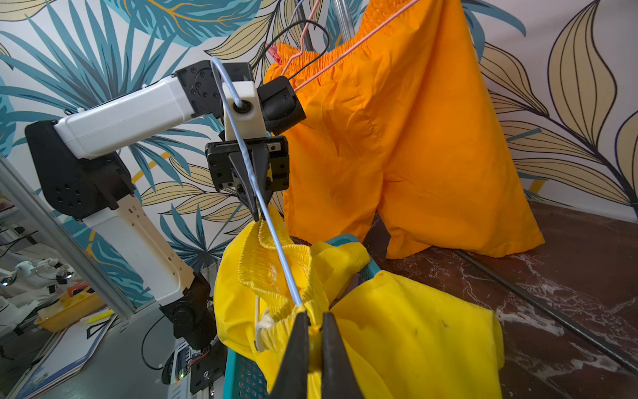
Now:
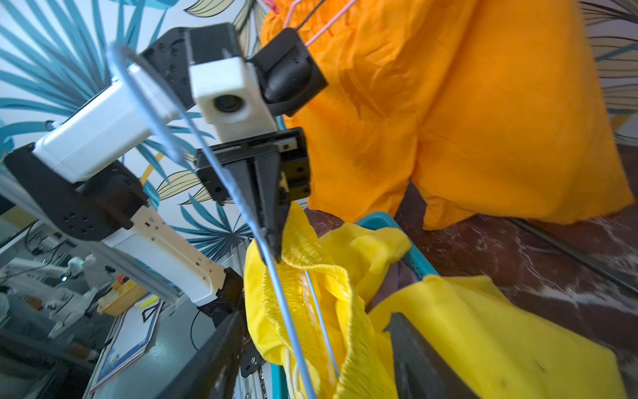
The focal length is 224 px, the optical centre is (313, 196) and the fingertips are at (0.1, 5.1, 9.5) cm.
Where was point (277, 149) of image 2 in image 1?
[268, 148]
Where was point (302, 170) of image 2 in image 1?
[283, 167]
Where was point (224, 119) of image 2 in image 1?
[237, 117]
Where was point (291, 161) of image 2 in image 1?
[276, 158]
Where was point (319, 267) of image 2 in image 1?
[288, 246]
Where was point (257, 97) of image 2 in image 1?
[259, 109]
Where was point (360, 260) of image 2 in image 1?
[325, 268]
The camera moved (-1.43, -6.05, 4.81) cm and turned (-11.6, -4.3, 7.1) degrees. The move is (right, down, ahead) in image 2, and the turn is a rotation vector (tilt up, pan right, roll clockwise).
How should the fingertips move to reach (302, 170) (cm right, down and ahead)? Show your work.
Same point in image 1: (283, 167)
Lens distortion: small
Corrected for the turn = (283, 167) rotated by (11.6, 4.3, -7.1) degrees = (293, 123)
Parallax in y = 123 - 170 = -47 px
Pixels from centre = 123 - 196 = -73 px
Depth = (focal length · move down - pixels from centre · move ahead) / parallax = (224 · (-6.05) - (-73) · 4.81) / (-47) = (-1355.2 - (-351.13)) / (-47) = -1004.07 / (-47) = 21.4 cm
Right of the camera ≈ -1.1 cm
Down from the camera ≈ -2.3 cm
From the fingertips = (right, down, depth) - fingertips = (-1.1, -2.3, 21.4) - (0.1, 5.1, 9.5) = (-1.2, -7.4, 11.9) cm
If I closed now, would that point be between the fingertips? no
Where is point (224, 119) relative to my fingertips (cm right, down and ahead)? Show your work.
Same point in image 1: (237, 117)
Lens distortion: small, but non-square pixels can throw off triangulation
Estimated depth ≈ 15.1 cm
Right of the camera ≈ -6.0 cm
Down from the camera ≈ -4.8 cm
From the fingertips = (right, down, depth) - fingertips = (-6.0, -4.8, 15.1) - (0.1, 5.1, 9.5) = (-6.1, -9.9, 5.6) cm
If I closed now, would that point be between the fingertips? no
